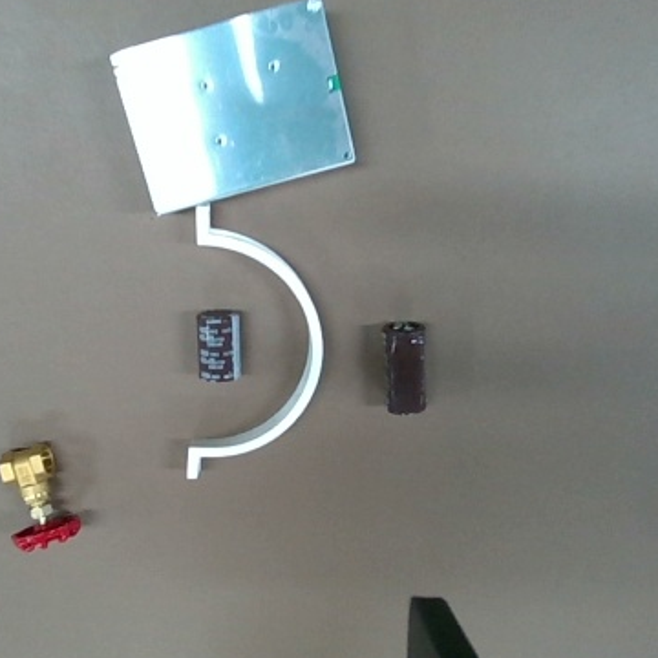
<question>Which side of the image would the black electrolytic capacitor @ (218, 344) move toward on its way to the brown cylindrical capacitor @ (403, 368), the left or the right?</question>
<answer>right</answer>
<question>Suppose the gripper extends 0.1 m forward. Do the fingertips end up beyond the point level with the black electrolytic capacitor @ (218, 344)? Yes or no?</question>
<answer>no</answer>
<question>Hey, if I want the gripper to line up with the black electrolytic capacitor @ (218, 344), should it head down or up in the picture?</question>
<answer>up</answer>
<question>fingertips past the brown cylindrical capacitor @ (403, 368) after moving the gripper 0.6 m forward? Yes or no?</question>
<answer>yes</answer>
